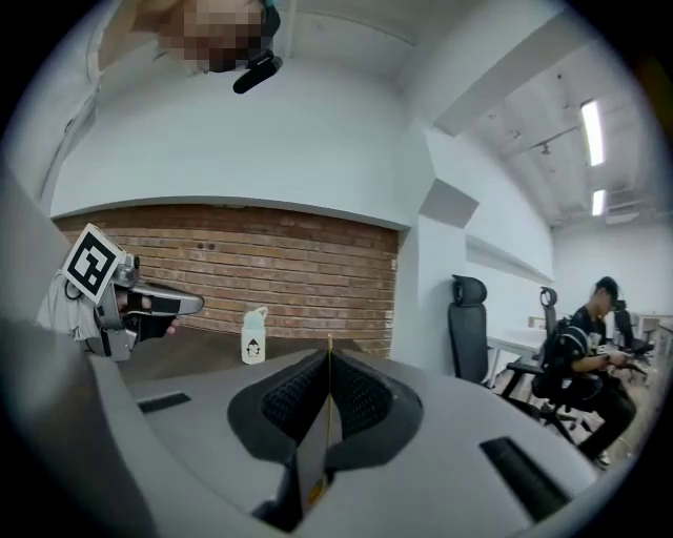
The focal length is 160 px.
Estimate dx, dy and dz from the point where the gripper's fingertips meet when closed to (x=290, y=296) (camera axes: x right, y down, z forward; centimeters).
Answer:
(-21.9, 8.1, 68.6)

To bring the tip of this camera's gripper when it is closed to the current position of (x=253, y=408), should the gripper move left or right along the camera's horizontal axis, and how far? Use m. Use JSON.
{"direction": "left", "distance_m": 0.022}

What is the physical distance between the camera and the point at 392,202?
0.81m

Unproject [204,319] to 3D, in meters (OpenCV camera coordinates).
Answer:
(-0.682, 0.258, 0.677)

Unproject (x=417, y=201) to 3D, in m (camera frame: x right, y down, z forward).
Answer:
(0.444, -0.373, 0.756)

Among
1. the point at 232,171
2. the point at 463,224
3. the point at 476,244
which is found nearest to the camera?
the point at 232,171

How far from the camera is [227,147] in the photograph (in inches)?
24.20

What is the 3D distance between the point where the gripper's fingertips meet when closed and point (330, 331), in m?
0.77

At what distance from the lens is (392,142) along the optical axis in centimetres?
84.4

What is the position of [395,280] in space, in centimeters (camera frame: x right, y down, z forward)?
(37.2, 5.7, 93.4)

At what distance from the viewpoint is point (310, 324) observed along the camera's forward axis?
80.6cm

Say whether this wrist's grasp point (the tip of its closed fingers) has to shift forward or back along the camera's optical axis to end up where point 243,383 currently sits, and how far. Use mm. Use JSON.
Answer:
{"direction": "back", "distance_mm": 49}

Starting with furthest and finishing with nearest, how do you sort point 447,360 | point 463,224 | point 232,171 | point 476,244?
point 476,244 > point 463,224 > point 447,360 > point 232,171

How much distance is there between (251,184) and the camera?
2.110 feet

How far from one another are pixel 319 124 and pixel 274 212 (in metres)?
0.59

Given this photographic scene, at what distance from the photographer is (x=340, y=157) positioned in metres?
0.75

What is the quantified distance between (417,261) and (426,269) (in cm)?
6.5

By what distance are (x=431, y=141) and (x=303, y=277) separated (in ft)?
3.42

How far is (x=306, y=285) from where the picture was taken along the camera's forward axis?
81.5 centimetres

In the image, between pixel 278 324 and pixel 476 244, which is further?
pixel 476 244

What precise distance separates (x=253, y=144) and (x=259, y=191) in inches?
11.90

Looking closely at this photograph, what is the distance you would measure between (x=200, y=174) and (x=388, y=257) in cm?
113.0

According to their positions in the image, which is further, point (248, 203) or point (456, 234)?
point (456, 234)

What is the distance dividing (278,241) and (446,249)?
0.93 metres

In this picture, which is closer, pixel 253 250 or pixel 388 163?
pixel 253 250

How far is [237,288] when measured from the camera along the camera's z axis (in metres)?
0.73

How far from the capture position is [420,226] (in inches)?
30.38
